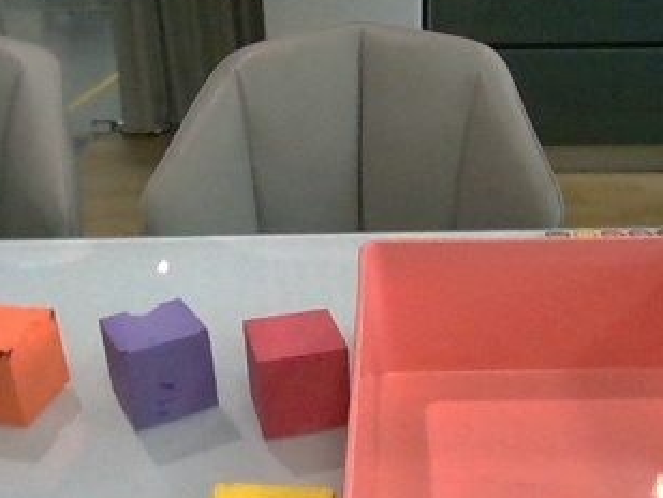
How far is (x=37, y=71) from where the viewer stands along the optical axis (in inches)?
42.86

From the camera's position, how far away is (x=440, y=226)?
1074mm

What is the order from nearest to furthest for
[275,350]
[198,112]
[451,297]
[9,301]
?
[275,350], [451,297], [9,301], [198,112]

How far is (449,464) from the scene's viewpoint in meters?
0.526

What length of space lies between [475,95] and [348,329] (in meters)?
0.457

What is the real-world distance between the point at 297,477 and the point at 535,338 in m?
0.207

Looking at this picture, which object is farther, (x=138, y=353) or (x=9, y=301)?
(x=9, y=301)

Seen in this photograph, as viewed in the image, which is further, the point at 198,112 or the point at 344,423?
the point at 198,112

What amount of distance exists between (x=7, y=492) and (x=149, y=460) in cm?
8.7

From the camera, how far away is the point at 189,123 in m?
1.045

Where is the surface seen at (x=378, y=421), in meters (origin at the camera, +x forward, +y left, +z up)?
(0.572, -0.032, -0.118)

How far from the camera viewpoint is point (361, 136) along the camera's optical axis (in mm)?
1092

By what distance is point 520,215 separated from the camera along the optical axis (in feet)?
3.224

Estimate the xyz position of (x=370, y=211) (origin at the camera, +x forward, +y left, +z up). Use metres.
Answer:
(1.100, -0.050, 0.046)

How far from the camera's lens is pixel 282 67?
42.43 inches

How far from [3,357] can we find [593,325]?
15.97 inches

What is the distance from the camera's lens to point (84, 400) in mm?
619

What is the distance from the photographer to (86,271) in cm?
83.4

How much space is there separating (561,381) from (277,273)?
0.305m

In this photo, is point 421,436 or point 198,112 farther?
point 198,112

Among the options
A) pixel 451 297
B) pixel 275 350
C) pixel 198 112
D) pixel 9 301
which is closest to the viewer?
pixel 275 350

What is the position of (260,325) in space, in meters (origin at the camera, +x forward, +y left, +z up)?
(0.577, 0.047, -0.052)

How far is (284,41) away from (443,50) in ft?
0.643
